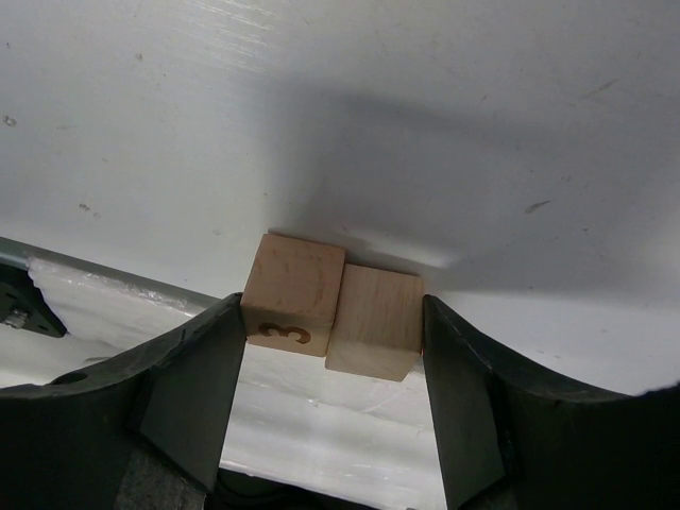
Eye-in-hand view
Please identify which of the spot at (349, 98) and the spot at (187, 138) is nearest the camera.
The spot at (349, 98).
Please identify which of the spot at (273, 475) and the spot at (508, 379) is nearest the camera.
The spot at (508, 379).
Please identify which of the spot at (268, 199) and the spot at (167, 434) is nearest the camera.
The spot at (167, 434).
